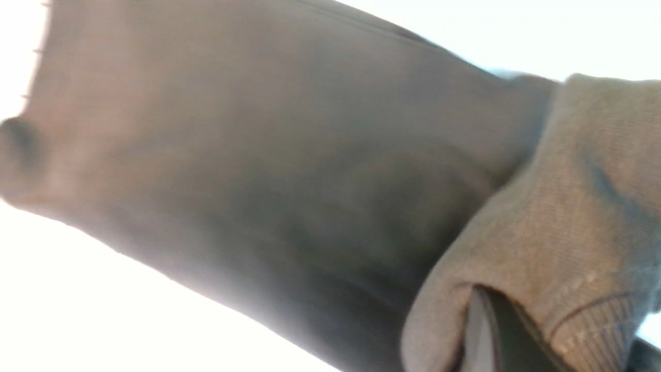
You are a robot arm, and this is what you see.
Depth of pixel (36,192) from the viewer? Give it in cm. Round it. 37
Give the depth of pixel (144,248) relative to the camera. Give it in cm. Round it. 36
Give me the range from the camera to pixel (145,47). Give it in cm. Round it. 36
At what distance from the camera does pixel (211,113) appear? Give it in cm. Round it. 35
